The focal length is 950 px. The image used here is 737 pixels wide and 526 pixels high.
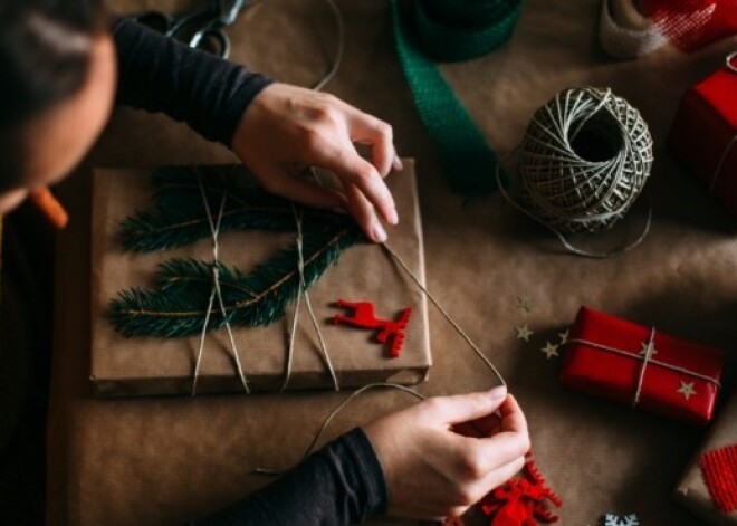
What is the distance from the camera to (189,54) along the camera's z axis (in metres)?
0.84

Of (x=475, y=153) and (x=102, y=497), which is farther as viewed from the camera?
(x=475, y=153)

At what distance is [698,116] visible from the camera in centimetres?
86

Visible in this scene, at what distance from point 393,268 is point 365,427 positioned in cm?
14

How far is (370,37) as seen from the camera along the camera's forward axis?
0.98 metres

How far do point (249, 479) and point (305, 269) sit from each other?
181 millimetres

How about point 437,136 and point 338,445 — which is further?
point 437,136

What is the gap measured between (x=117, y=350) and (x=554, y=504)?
384 millimetres

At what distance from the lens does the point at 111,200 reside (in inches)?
32.9

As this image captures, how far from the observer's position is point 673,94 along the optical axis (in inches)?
37.4

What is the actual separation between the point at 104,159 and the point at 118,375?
241 millimetres

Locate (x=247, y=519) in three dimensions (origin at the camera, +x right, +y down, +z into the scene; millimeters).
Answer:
(-92, 195, 721)

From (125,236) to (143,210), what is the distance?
0.09 feet

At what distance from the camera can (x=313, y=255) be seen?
816mm

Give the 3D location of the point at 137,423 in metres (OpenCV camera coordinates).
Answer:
(-0.19, 0.14, 0.80)

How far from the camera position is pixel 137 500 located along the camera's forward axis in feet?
2.55

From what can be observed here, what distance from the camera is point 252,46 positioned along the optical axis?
0.97 m

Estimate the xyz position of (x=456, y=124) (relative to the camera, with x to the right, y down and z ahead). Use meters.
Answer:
(0.09, -0.14, 0.93)

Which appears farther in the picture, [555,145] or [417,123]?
[417,123]

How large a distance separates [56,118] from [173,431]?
0.41m

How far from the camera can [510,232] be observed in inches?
35.2
